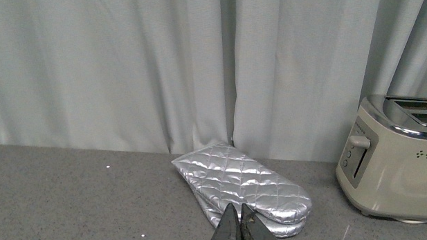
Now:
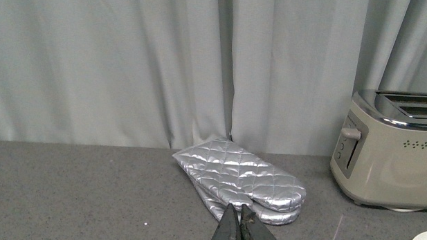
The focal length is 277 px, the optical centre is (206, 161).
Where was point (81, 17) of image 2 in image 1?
[76, 17]
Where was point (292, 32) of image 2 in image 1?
[298, 34]
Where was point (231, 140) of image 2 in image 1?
[233, 145]
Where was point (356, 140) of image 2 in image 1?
[365, 149]
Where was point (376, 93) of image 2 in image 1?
[386, 99]
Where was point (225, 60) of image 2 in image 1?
[228, 63]
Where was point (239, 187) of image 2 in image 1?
[241, 197]
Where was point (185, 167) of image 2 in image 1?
[185, 174]
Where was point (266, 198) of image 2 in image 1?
[269, 210]
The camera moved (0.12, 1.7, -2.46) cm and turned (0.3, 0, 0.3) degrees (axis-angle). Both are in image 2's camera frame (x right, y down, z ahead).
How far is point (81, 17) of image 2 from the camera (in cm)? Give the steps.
Same point in image 1: (76, 17)
Lens distortion: small
Without the rotation = (76, 17) rotated by (-0.3, 0, -0.3) degrees = (76, 20)
Disparity in x = 76 − 81 = -5 px, too small to triangulate
Depth ≈ 54.7 cm
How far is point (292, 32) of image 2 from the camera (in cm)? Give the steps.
Same point in image 1: (298, 34)
Lens distortion: small
Without the rotation = (298, 34) rotated by (-0.3, 0, -0.3) degrees = (297, 35)
Disparity in x = 297 − 292 = 5 px, too small to triangulate
Depth ≈ 54.2 cm
